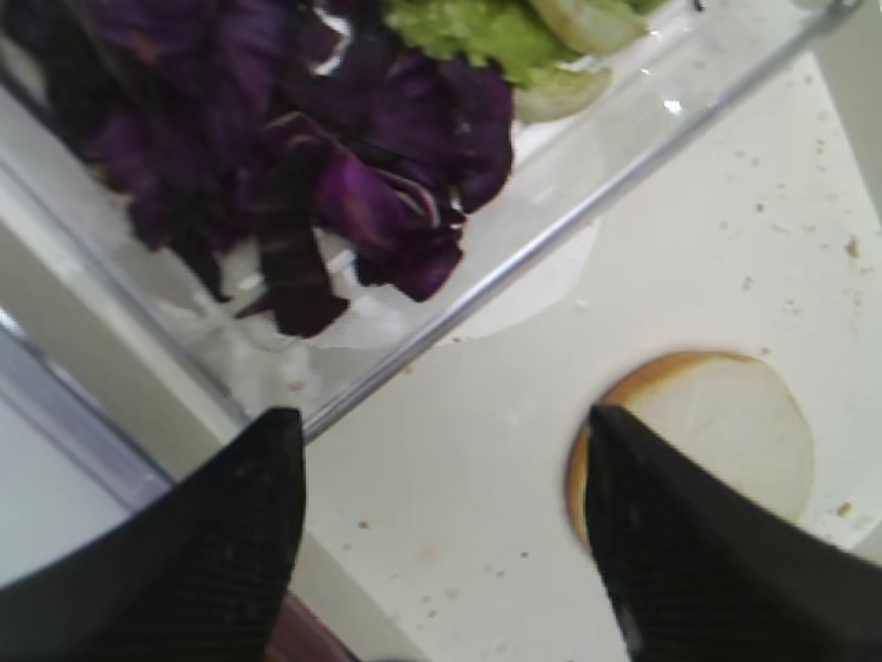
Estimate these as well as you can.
How far does the arm still need to advance before the fingertips are even with the tray located at (699,61)? Give it in meters. A rough figure will do. Tell me briefly. -> About 0.13 m.
sideways + vertical offset from gripper axis to the tray located at (699,61)
Give it in meters. A rough figure will do. Tell me briefly. -> 0.08 m to the right and 0.06 m up, roughly.
